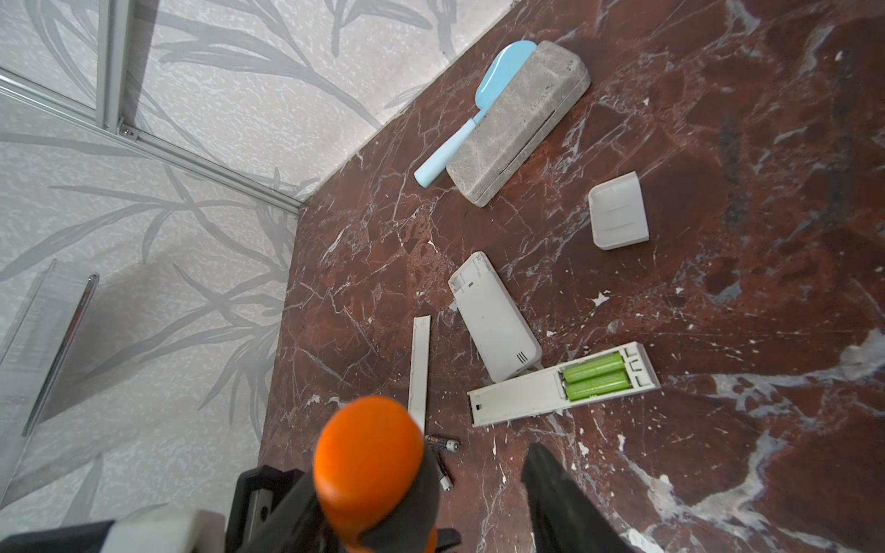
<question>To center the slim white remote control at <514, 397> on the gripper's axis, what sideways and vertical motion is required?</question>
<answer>right 7.4 centimetres; down 11.8 centimetres</answer>
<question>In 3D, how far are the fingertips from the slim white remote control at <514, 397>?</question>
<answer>roughly 19.2 centimetres</answer>
